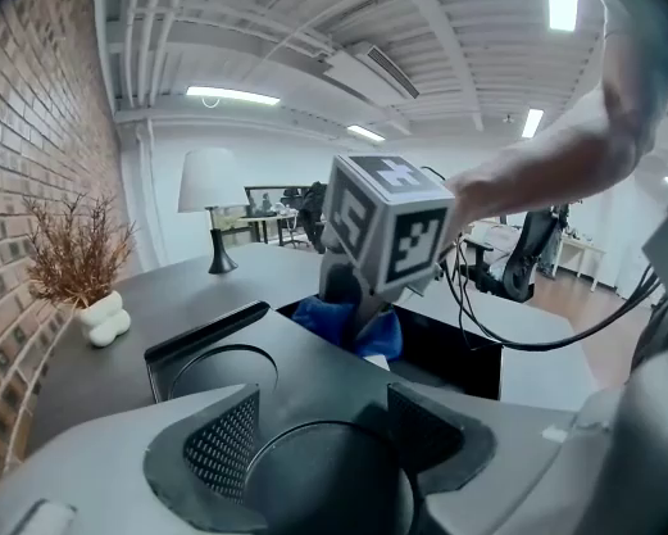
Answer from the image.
The worktop located at column 162, row 293 is it farther from camera than the blue cloth located at column 380, row 336? Write 1 for yes and 0 for no.
1

What's the distance from my viewpoint to the black tray located at column 290, row 354?
Roughly 14.6 centimeters.

Pixel column 251, row 305 — depth?
Roughly 20.0 centimeters.

What depth does the camera see pixel column 346, row 305 at?
Roughly 21.5 centimeters.

Say the depth of pixel column 428, row 126.
Roughly 368.1 centimeters.

Compared with pixel column 237, row 237, is pixel column 178, row 344 closer to the camera? Write 1 for yes and 0 for no.
1

Is the camera more than 30 centimeters away from pixel column 394, row 158? Write 1 for yes and 0 for no.
0

What depth would a depth sensor at the camera report for pixel column 217, row 430?
Roughly 5.8 centimeters.

